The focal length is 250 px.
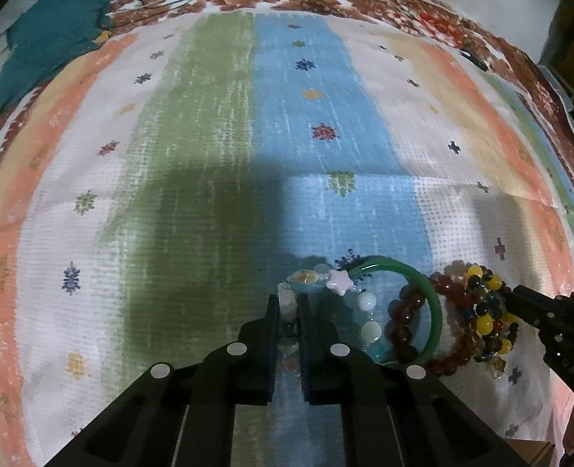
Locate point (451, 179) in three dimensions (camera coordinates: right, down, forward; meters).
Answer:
(0.145, -0.049, 0.179)

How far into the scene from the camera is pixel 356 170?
172mm

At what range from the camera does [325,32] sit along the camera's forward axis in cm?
28.6

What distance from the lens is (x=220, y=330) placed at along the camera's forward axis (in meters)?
0.122

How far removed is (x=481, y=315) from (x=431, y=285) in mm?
43

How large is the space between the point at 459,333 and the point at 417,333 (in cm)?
3.8

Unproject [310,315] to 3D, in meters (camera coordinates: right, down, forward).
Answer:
(0.010, 0.034, 0.100)

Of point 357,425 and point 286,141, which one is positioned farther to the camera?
point 286,141

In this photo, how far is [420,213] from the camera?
160 millimetres

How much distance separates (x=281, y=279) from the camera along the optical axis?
0.454 ft

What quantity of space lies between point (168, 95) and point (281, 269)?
20.2cm

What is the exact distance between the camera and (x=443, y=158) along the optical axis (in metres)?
0.189

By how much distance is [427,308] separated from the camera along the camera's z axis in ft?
0.443

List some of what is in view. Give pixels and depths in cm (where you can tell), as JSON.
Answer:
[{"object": "pale bracelet", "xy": [365, 305]}, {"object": "striped cloth", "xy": [211, 146], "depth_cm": 17.3}]

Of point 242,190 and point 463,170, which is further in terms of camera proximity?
point 463,170

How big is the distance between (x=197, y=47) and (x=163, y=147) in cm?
19.2

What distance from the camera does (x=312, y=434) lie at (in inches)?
4.02
